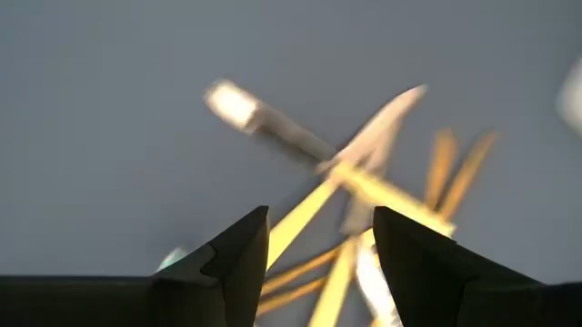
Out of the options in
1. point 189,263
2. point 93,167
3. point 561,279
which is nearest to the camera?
point 189,263

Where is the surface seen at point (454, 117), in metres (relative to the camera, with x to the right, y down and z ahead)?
(0.139, -0.043, 0.254)

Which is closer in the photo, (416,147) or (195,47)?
(195,47)

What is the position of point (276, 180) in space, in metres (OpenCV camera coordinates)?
(-0.013, 0.011, 0.228)

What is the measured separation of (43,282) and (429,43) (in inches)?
10.81

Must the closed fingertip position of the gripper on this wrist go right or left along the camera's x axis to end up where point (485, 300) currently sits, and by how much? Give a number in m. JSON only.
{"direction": "right", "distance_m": 0.025}

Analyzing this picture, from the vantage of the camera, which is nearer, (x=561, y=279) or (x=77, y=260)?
(x=77, y=260)

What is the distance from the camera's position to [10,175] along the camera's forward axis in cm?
19.1

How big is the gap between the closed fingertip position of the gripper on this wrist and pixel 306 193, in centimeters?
12.5

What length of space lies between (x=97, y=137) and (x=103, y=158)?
1.5 cm

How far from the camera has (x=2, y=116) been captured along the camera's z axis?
185 millimetres

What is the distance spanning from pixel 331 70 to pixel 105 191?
0.186 metres

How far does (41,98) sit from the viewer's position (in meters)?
0.188

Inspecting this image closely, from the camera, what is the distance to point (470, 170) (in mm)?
264

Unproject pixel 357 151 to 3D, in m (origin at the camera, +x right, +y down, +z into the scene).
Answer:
(0.052, -0.012, 0.238)

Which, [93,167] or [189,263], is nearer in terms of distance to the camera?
[189,263]

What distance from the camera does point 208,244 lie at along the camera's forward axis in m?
0.073

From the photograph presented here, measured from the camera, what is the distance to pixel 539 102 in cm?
27.2

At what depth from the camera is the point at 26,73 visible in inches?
7.28

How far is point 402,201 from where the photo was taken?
24.1 cm

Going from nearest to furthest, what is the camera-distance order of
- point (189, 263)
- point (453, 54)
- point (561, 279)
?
point (189, 263) < point (453, 54) < point (561, 279)

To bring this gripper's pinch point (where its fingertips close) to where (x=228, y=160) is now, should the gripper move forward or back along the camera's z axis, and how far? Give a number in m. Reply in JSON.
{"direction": "forward", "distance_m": 0.109}

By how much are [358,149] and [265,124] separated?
7.7 centimetres

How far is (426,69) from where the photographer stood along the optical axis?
9.54 inches

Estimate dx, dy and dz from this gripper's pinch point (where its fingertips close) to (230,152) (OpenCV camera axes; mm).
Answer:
(-57, -30, 109)

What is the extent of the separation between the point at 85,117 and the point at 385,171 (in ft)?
0.737

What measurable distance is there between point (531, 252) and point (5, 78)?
459mm
